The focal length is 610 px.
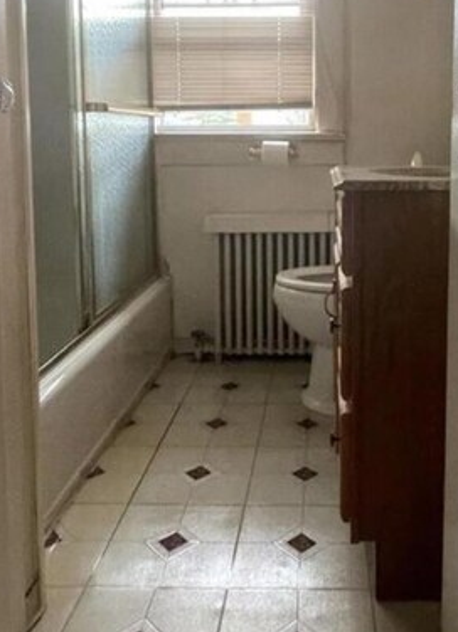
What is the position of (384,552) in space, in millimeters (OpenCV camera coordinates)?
(339, 480, 1379)

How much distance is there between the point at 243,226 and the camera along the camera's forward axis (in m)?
2.56

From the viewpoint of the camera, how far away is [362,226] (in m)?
1.19

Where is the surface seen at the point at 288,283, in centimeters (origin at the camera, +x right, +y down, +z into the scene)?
(21, -13, 212)

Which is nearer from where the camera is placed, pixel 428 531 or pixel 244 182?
pixel 428 531

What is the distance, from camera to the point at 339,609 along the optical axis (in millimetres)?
1400

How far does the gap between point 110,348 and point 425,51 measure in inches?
65.9

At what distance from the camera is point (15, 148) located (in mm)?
1219

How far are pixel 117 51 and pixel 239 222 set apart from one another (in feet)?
2.73

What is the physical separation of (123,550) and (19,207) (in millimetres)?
867

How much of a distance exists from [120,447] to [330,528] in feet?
2.51

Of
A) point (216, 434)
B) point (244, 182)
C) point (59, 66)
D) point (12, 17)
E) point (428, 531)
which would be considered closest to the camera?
point (12, 17)

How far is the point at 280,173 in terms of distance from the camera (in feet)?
8.35

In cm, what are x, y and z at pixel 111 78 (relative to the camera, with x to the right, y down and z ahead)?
(-42, -86, 215)

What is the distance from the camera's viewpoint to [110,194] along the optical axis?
221cm

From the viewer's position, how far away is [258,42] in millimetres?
2439

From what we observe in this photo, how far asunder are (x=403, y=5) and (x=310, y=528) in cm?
196

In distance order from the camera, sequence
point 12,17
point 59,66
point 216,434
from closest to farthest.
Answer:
point 12,17, point 59,66, point 216,434

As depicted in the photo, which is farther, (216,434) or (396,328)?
(216,434)

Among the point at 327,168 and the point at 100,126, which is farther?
the point at 327,168

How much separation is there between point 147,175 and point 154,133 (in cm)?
19

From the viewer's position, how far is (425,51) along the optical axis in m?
2.28

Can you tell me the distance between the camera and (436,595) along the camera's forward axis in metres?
1.41
